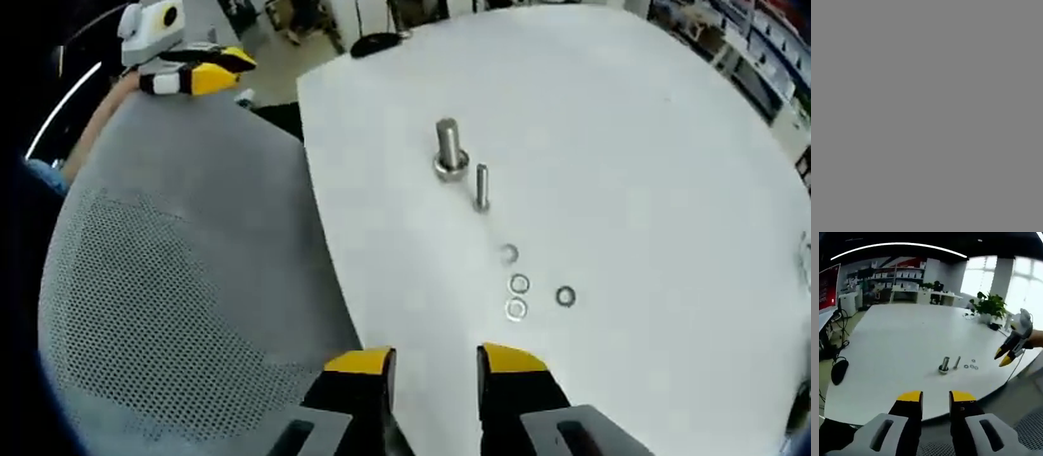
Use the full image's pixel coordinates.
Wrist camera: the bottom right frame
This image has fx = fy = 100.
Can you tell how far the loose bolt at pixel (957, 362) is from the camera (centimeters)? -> 36.4
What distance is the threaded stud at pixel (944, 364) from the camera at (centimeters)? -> 33.7
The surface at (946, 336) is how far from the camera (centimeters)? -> 59.5
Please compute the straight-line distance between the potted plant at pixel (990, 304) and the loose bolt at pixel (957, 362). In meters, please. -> 0.814
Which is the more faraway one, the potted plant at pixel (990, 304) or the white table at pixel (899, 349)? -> potted plant
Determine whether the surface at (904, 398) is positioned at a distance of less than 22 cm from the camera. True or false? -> True.
